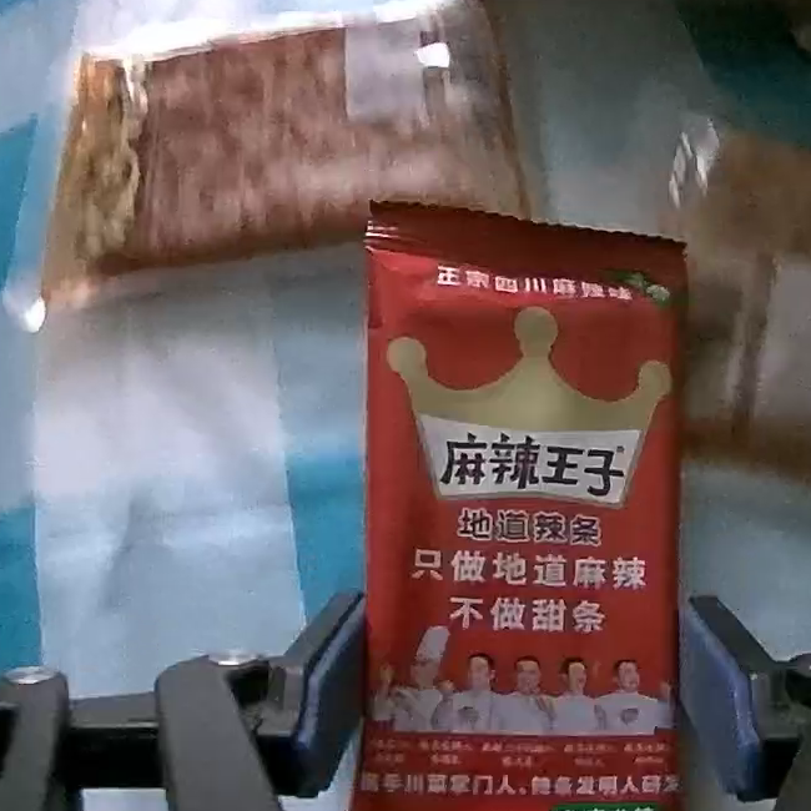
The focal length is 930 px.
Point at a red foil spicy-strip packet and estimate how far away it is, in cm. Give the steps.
Pixel: (520, 351)
Opposite edges: (367, 536), (675, 546)
Apparent size = √((675 - 367)² + (546 - 536)²) = 308 px
True size ≈ 4.9 cm
Distance = focal length × true size / apparent size = 930 × 4.9 / 308 = 14.8 cm
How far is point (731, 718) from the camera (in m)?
0.108
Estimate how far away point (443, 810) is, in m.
0.137
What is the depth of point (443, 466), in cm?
14.6
